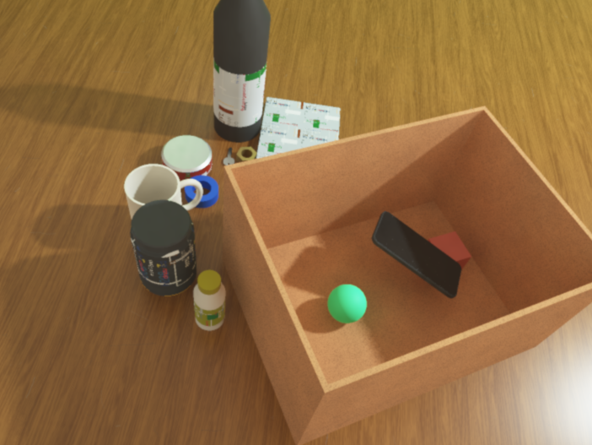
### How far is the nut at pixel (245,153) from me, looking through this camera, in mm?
Roughly 962 mm

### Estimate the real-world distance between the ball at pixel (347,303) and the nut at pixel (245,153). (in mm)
Roughly 356 mm

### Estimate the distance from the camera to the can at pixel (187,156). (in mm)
Roughly 904 mm

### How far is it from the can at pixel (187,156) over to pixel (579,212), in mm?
Roughly 717 mm

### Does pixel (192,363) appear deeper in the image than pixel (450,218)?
No

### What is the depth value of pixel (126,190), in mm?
Roughly 763 mm

